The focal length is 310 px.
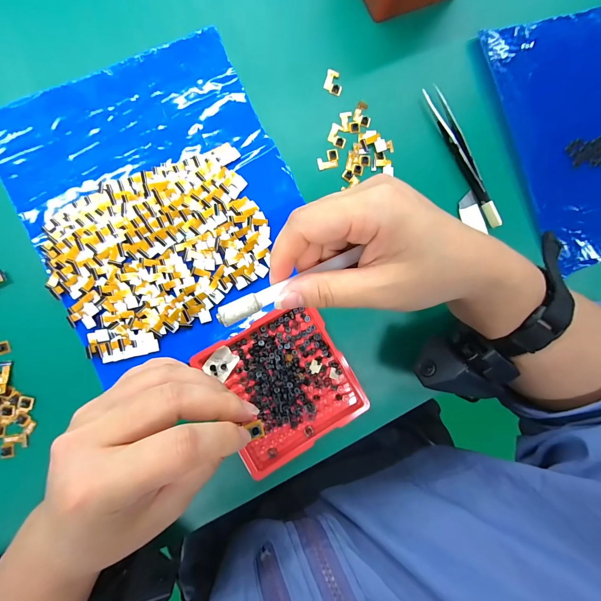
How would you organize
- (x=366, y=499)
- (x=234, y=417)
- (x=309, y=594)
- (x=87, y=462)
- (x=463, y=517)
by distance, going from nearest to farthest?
(x=87, y=462) < (x=234, y=417) < (x=309, y=594) < (x=463, y=517) < (x=366, y=499)

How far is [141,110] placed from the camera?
241mm

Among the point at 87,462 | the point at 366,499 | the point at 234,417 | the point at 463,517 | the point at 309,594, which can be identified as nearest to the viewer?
the point at 87,462

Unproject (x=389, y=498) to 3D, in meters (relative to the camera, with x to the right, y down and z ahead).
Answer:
(0.072, 0.159, 0.247)

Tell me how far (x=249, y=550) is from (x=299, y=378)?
131mm

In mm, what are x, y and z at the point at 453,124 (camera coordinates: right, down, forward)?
(128, -148, 258)

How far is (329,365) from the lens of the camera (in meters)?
0.24

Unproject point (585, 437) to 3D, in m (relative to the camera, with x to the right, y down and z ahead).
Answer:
(0.188, 0.091, 0.203)

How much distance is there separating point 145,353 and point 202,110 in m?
0.19

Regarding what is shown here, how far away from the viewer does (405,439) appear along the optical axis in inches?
13.75

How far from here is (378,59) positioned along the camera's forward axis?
260mm

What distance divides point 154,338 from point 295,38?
27.0cm

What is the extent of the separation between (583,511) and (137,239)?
13.06 inches

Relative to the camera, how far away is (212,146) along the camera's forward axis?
239mm

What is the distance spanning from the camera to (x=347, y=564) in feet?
0.64

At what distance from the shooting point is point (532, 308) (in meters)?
0.18

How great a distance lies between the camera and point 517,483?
0.21 meters

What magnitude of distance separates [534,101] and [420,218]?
23.9cm

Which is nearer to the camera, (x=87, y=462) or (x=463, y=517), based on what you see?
(x=87, y=462)

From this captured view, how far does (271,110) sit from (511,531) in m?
0.34

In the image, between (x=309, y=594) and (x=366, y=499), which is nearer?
(x=309, y=594)

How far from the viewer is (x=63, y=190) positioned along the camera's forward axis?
233 millimetres
